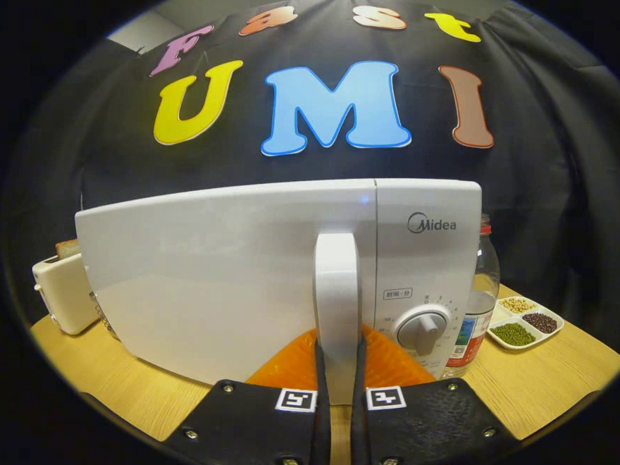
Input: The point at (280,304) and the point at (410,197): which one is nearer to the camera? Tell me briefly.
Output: I'd say the point at (410,197).
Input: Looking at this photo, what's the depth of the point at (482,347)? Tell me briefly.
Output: It's roughly 0.216 m from the lens.
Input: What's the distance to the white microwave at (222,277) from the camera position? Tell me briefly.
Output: 0.141 m from the camera.
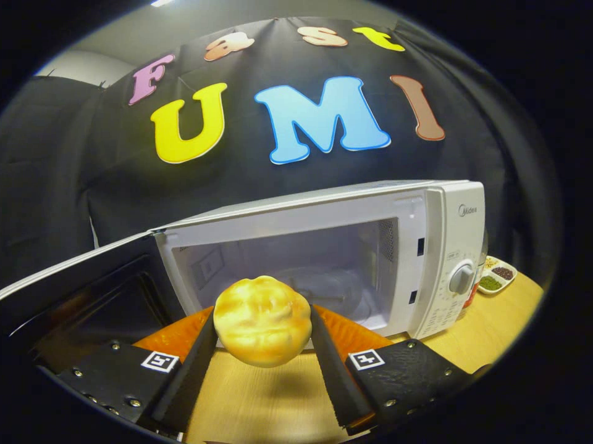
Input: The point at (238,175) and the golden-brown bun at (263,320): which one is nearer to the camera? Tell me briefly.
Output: I'd say the golden-brown bun at (263,320).
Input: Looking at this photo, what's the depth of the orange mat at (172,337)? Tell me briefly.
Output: It's roughly 0.079 m from the lens.
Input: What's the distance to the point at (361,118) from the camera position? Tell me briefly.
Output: 0.486 m from the camera.
